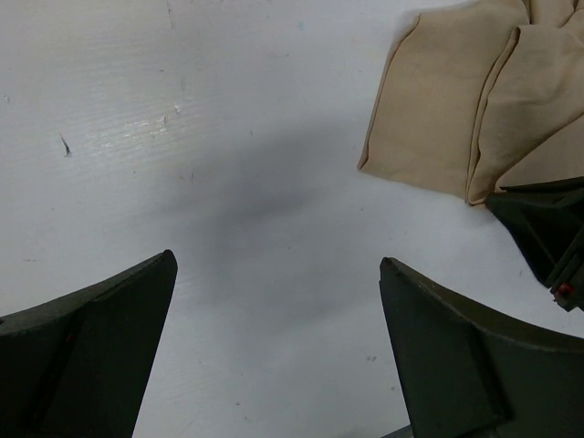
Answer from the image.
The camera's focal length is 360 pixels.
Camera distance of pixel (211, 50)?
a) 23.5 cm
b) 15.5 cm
a
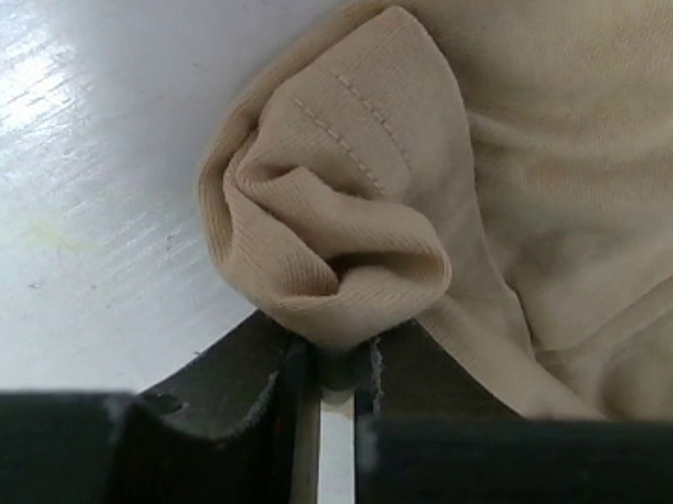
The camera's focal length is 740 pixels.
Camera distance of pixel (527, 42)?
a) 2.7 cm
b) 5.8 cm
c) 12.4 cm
c
